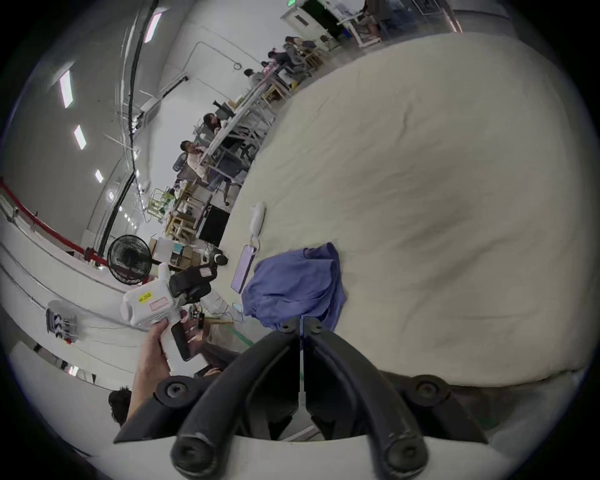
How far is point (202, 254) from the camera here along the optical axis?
108.41 inches

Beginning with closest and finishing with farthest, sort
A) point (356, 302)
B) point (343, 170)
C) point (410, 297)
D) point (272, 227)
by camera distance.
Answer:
point (410, 297) < point (356, 302) < point (343, 170) < point (272, 227)

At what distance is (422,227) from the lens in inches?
9.79

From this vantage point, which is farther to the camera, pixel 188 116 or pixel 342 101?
pixel 188 116

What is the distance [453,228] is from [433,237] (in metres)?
0.039

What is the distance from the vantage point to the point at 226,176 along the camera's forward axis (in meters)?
2.330

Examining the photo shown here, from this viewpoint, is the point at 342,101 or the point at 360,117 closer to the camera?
the point at 360,117

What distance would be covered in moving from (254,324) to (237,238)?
0.811 metres

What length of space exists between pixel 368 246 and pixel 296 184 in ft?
1.096

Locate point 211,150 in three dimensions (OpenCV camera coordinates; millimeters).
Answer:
(-642, -651, 1087)

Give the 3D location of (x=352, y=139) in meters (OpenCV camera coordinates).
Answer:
(0.152, -0.290, 0.444)

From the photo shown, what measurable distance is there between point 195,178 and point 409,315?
9.520 feet

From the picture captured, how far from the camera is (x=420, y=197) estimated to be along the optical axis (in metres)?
0.266

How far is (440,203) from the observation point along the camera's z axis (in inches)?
9.27

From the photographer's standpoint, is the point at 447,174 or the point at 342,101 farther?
the point at 342,101

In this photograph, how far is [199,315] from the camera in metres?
1.081

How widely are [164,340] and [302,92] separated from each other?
4.962 ft

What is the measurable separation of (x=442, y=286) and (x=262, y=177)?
778mm

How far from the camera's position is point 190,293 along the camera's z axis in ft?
0.935

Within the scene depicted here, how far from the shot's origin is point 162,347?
8.18 inches

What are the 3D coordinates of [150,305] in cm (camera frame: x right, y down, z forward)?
(-25.4, 11.1, 21.8)

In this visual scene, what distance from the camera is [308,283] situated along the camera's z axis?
0.330 meters

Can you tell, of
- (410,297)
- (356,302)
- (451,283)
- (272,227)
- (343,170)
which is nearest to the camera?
(451,283)
